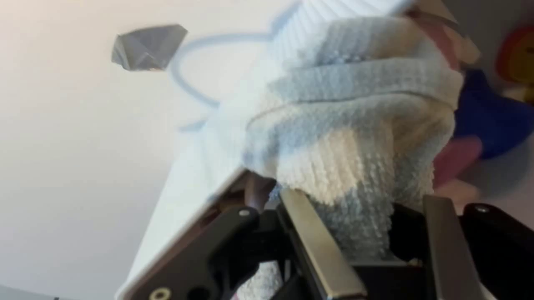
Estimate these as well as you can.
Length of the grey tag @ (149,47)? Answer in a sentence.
The longest visible dimension of the grey tag @ (149,47) is 6.2 centimeters.
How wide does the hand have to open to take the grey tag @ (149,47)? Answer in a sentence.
The grey tag @ (149,47) is approximately 4.0 centimeters in width.
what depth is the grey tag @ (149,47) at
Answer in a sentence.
The depth at the grey tag @ (149,47) is 28.6 centimeters.
